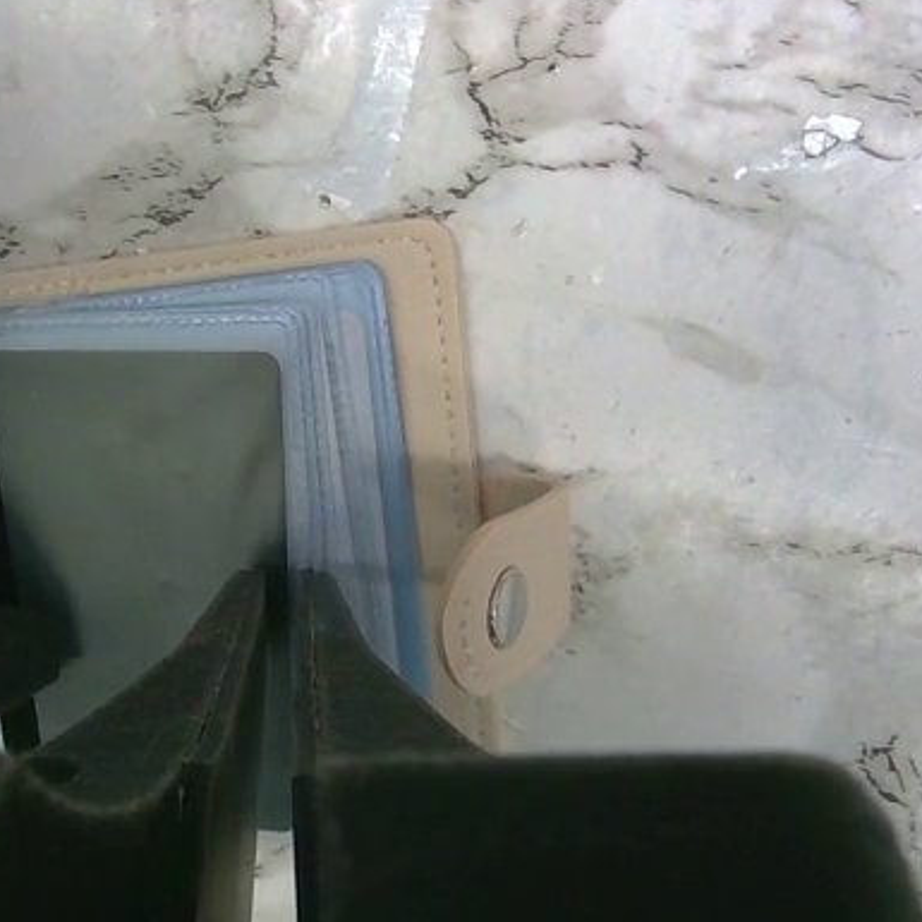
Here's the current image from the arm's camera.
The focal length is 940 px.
Camera distance of the beige cover at (468,556)?
(a) 13 cm
(b) 8 cm
(c) 5 cm
Answer:
(a) 13 cm
On which side, left or right, of the fingers is the beige cover at (468,556)?
(a) left
(b) right
Answer:
(b) right
